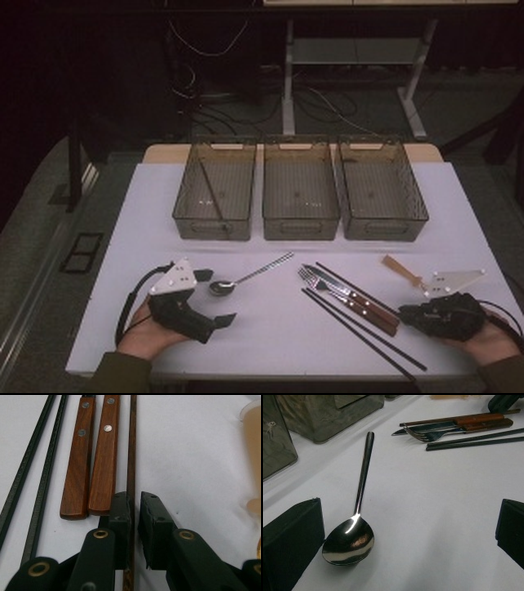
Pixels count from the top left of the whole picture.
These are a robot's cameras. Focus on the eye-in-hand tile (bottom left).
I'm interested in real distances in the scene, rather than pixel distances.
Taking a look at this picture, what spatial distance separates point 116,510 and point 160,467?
2.36 inches

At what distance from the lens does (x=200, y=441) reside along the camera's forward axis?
13.3 centimetres

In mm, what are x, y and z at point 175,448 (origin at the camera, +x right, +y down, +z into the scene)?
(32, -32, 131)

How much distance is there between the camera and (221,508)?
0.114 metres

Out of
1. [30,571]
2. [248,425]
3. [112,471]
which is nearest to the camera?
[30,571]

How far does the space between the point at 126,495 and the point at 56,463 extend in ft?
0.197

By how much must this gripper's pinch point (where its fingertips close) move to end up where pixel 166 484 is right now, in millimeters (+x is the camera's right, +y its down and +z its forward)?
(24, -12, 7)

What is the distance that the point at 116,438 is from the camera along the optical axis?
0.123 meters

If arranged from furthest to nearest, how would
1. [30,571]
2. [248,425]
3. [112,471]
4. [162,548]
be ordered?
[248,425] > [112,471] > [162,548] > [30,571]

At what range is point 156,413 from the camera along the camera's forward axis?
5.64 inches

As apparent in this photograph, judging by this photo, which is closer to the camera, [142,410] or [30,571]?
[30,571]

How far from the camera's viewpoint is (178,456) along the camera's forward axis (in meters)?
0.128

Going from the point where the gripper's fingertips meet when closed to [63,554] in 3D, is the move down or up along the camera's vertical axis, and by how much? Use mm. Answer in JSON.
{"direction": "down", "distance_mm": 30}

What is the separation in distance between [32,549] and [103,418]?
10.0cm

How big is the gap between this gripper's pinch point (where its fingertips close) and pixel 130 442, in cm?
4.8

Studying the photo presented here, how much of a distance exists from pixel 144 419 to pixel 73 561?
4.65 inches

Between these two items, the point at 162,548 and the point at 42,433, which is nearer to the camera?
the point at 162,548

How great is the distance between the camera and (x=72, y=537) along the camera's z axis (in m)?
0.105

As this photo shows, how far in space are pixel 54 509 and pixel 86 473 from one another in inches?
1.23

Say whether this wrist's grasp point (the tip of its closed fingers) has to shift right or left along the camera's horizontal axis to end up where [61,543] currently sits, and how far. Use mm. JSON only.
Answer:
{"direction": "left", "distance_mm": 41}

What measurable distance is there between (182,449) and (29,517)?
11.5 cm

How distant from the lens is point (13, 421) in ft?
0.453

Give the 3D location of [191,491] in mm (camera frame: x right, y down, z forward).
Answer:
(39, -1, 118)

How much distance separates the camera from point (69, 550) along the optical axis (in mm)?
102

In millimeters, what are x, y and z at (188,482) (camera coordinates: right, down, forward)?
(38, -7, 121)

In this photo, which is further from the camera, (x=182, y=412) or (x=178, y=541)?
(x=182, y=412)

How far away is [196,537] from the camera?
66 millimetres
